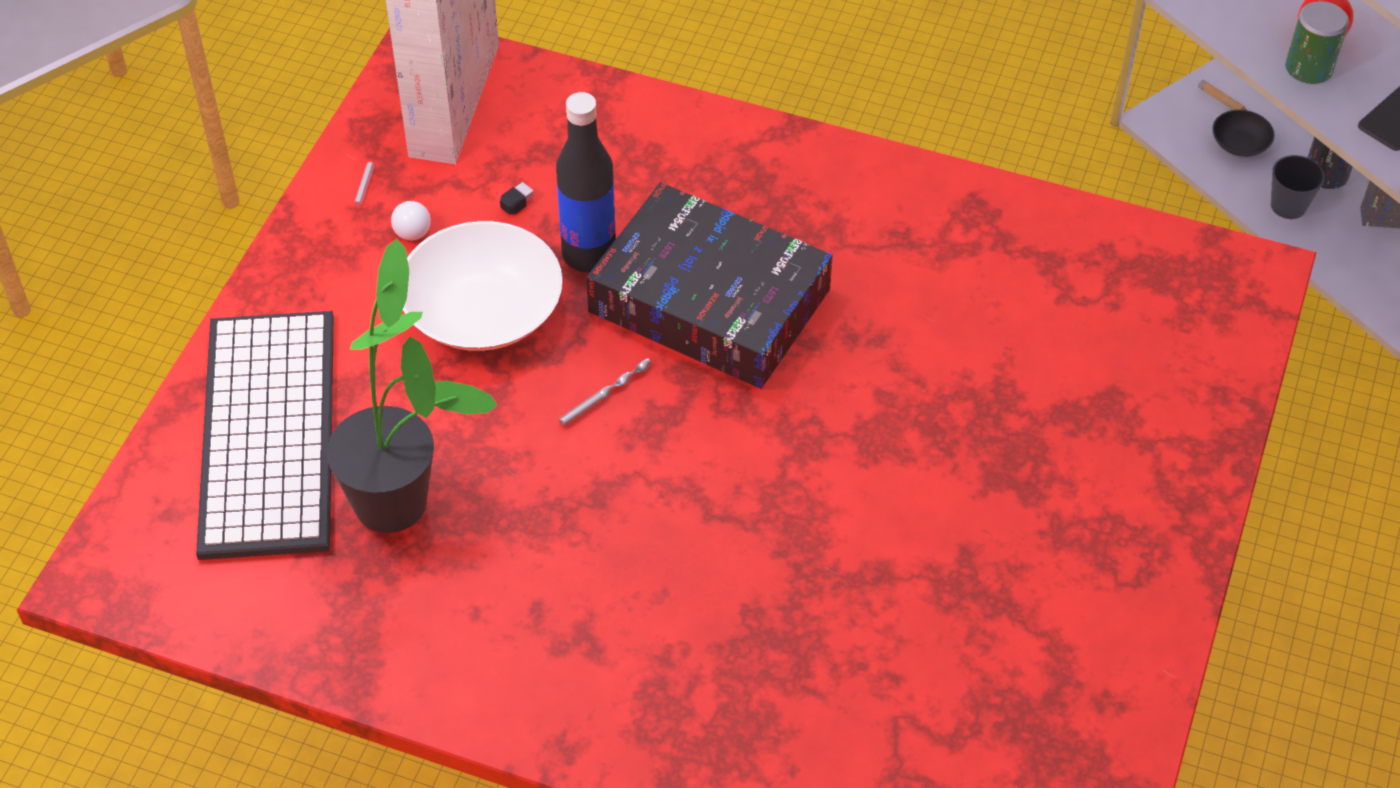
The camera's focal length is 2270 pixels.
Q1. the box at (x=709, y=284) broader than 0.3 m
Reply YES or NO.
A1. NO

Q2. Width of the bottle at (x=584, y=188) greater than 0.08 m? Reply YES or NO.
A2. NO

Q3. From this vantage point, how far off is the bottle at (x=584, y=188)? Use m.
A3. 2.37 m

